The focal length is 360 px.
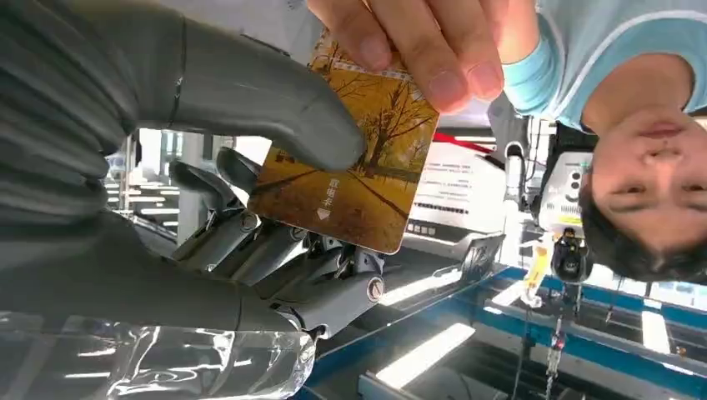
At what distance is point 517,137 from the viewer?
5.916ft

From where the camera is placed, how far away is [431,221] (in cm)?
762.0

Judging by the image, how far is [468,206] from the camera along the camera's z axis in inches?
284.12

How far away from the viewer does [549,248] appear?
5.584 ft

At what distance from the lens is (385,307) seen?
4076 mm

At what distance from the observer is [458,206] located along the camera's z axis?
288.10 inches

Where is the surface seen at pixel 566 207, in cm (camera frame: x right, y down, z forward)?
(96.0, 2.0, 162.0)

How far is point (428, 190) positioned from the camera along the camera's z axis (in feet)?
25.074

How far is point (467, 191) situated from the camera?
7238 mm

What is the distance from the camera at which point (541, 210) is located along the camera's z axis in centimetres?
169.4
